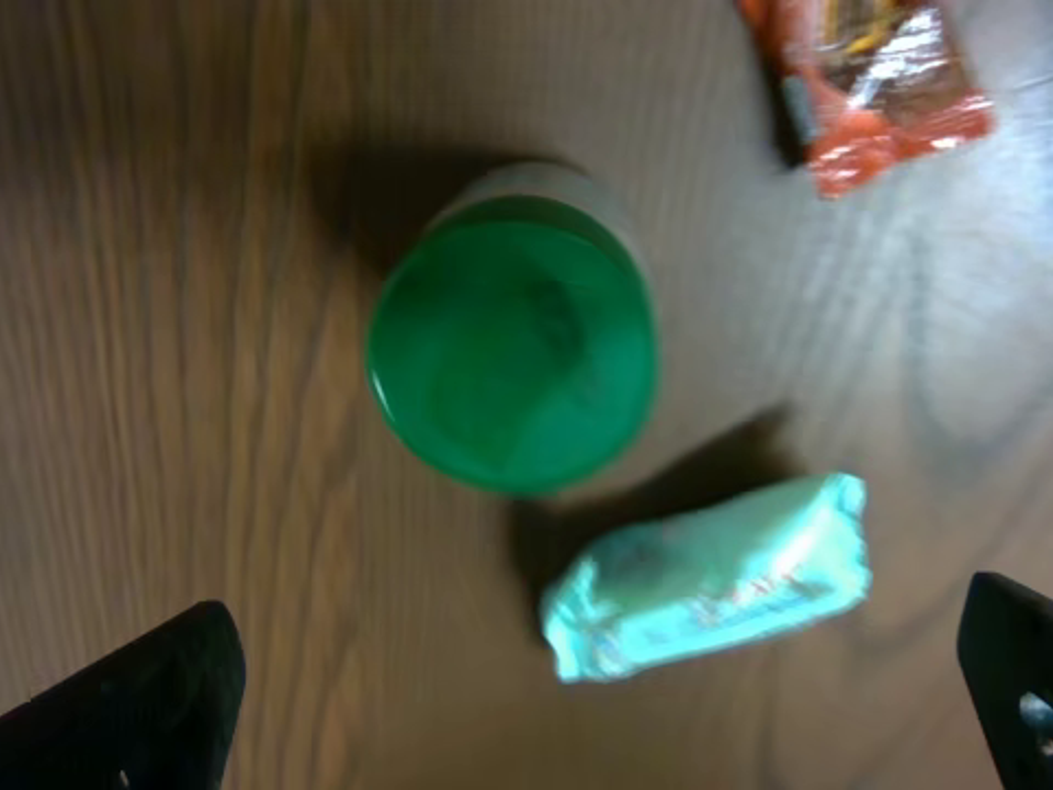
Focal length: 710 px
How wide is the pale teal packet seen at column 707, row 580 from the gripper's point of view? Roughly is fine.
5cm.
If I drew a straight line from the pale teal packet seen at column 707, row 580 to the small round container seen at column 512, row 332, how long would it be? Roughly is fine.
12cm.
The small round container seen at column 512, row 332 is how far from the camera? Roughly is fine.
15cm.
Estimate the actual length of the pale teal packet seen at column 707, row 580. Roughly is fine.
12cm.
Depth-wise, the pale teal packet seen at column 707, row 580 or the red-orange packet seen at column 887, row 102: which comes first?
The red-orange packet.
